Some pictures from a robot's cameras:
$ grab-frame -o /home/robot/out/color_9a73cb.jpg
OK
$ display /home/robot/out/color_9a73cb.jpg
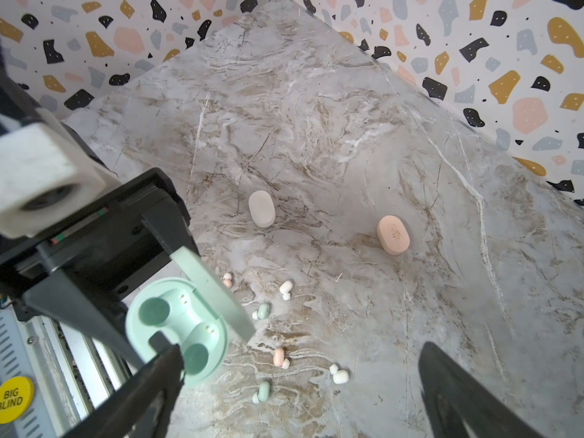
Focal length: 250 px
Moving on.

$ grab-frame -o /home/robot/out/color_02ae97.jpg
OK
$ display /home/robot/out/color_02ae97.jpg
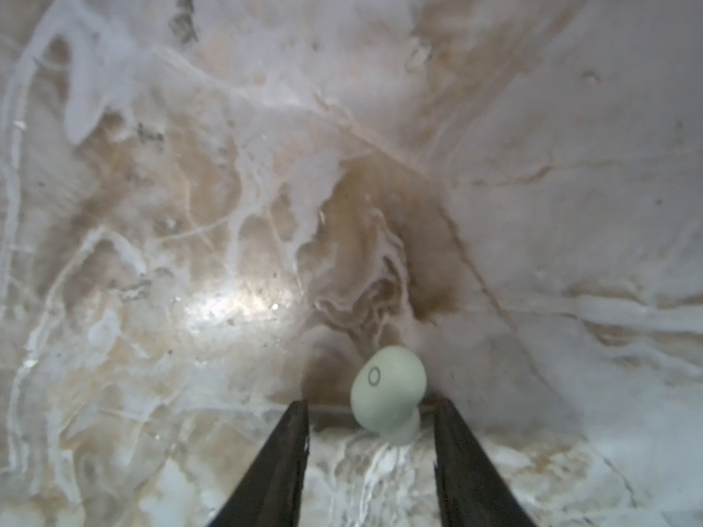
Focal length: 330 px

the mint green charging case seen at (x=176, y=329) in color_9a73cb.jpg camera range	132 mm
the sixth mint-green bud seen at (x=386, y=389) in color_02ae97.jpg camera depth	88 mm
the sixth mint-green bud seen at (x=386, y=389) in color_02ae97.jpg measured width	20 mm
